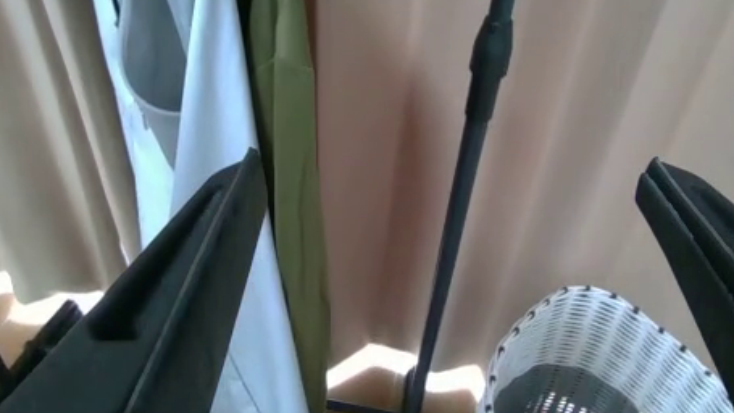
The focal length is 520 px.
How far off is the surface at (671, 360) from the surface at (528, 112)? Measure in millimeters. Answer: Estimated: 396 mm.
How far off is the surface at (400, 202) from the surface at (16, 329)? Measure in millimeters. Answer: Estimated: 904 mm.
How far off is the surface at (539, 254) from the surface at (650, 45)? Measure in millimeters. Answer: Estimated: 357 mm.
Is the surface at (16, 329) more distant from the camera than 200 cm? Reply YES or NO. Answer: NO
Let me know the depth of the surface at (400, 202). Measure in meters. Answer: It's 0.831 m away.
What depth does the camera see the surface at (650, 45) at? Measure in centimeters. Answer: It's 55.1 cm away.
